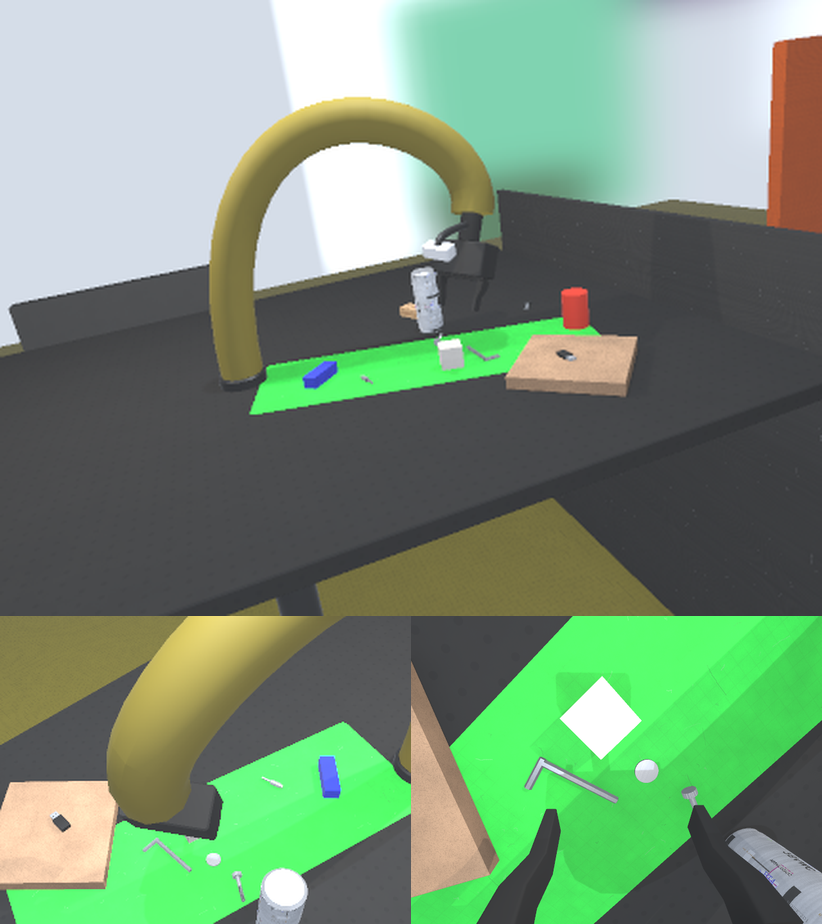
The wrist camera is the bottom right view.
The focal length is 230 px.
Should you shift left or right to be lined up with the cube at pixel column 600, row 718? Left.
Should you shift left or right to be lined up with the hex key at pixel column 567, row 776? Left.
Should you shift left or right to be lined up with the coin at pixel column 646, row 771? Right.
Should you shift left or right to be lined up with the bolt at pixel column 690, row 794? Right.
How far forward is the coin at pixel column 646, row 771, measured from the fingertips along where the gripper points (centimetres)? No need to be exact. 9 centimetres.
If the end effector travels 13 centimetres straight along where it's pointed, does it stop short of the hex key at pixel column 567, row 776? No.
